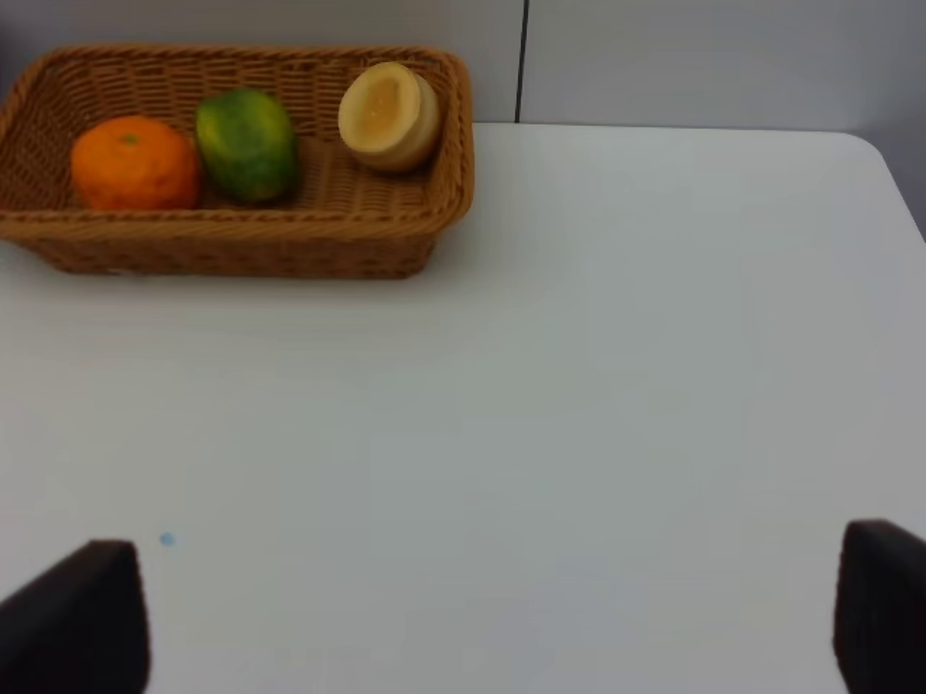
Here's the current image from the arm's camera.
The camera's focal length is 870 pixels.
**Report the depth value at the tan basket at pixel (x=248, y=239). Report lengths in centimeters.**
47.3 cm from the camera.

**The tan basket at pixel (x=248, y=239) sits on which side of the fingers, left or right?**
Left!

